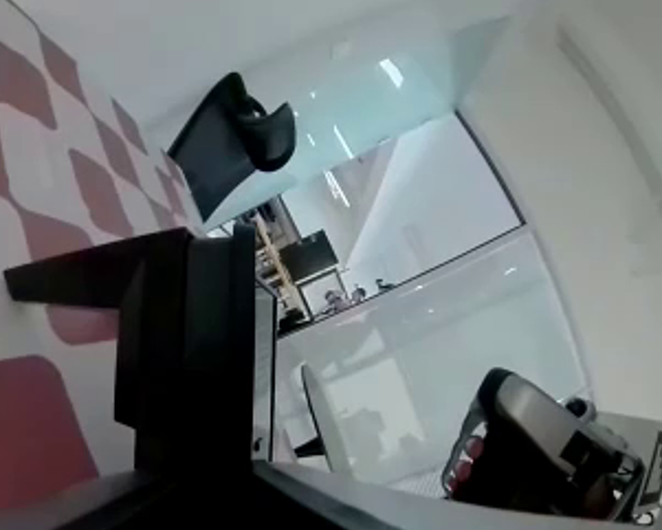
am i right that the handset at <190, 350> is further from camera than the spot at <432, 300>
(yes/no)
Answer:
No
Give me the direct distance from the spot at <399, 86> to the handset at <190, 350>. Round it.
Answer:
1.9 meters
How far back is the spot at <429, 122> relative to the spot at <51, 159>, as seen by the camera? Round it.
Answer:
2.0 meters
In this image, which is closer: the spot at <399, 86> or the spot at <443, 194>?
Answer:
The spot at <399, 86>
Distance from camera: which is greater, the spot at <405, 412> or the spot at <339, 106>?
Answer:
The spot at <405, 412>
